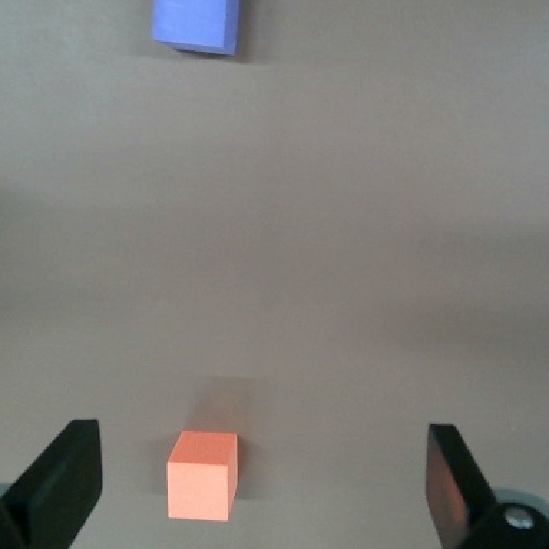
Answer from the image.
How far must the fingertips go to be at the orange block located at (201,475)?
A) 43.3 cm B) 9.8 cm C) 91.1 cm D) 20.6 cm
A
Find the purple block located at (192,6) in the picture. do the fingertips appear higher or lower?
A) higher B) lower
B
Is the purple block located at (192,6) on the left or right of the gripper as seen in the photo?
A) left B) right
A
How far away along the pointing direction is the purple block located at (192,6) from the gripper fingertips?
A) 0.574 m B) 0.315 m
B
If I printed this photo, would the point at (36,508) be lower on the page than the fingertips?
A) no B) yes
B
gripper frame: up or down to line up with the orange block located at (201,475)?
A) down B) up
A
